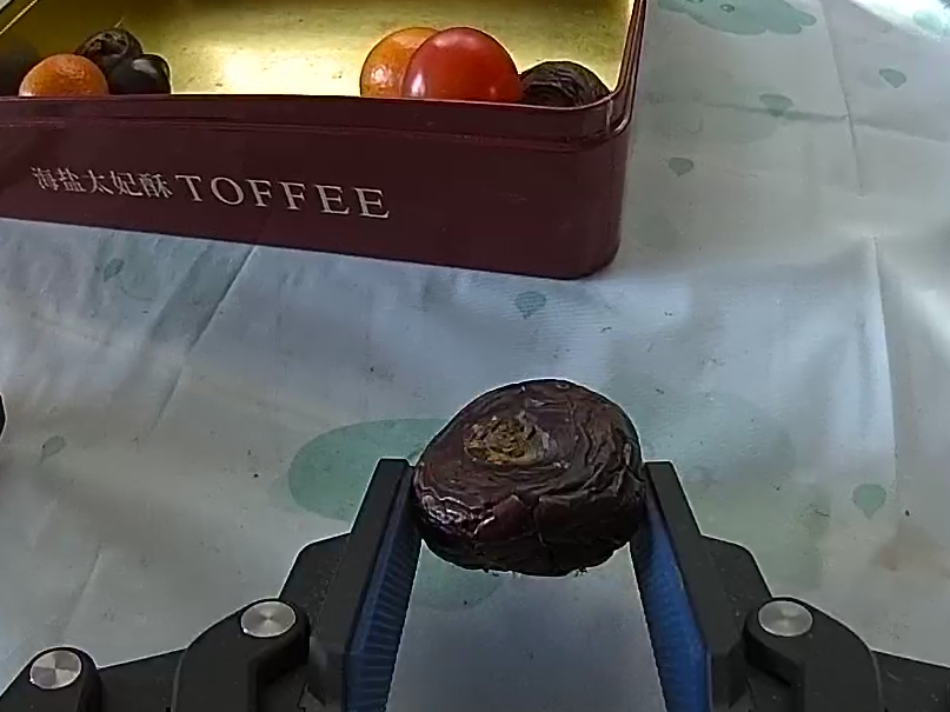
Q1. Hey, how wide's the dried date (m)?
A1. 0.035

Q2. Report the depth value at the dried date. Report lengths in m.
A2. 0.104

